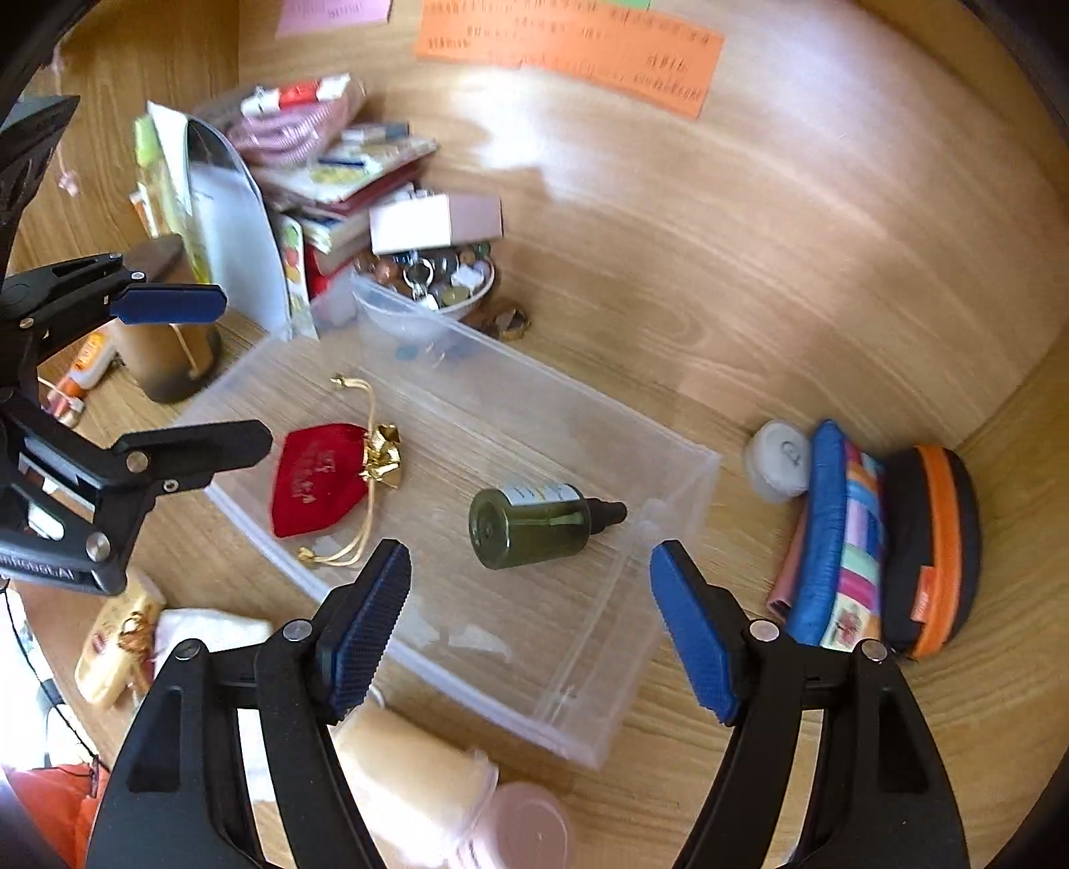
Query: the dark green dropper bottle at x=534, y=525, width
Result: 0.037 meters
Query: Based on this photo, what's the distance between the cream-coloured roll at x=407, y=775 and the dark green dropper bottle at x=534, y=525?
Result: 0.127 meters
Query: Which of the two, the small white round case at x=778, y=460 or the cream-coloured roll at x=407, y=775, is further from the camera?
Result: the small white round case
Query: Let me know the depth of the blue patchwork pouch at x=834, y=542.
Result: 0.205 meters
